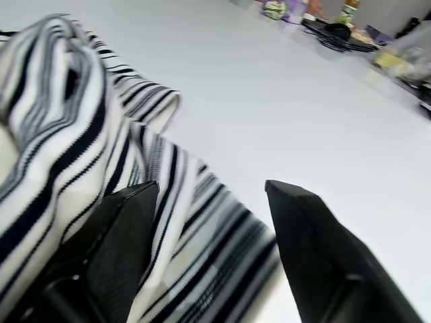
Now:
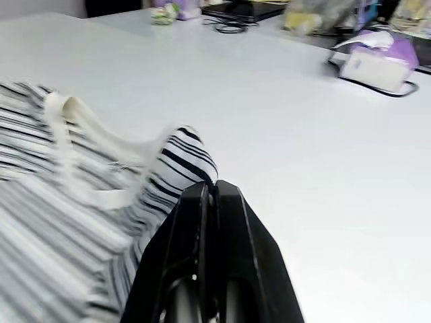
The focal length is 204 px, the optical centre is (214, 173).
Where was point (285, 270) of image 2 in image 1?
on the gripper
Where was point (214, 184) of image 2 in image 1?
on the gripper
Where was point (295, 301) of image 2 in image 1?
on the gripper
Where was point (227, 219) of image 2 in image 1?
on the gripper
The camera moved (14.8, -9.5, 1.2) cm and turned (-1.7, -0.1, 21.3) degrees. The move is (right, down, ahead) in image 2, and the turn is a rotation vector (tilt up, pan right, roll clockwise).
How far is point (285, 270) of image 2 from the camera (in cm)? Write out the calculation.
Match in image 1: it moves with the camera, so can't triangulate
Depth by eye ≈ 5.8 cm
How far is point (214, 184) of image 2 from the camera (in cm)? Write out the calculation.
Match in image 1: it moves with the camera, so can't triangulate
Depth by eye ≈ 9.3 cm
